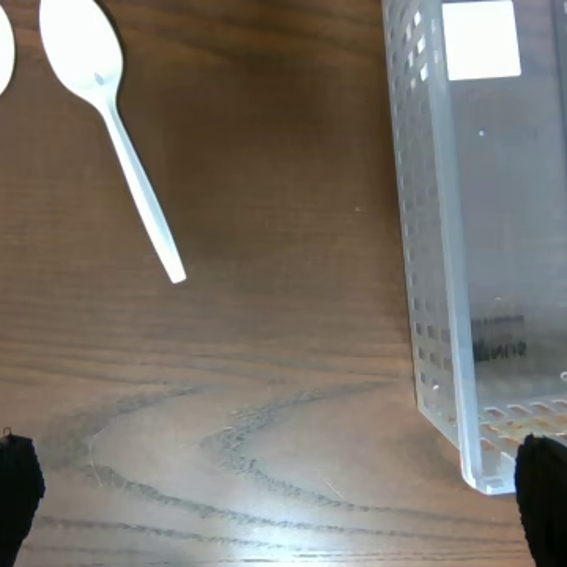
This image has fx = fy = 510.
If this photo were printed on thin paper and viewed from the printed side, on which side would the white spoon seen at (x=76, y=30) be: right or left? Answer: Left.
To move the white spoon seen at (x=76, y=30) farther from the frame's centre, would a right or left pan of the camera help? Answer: Right.
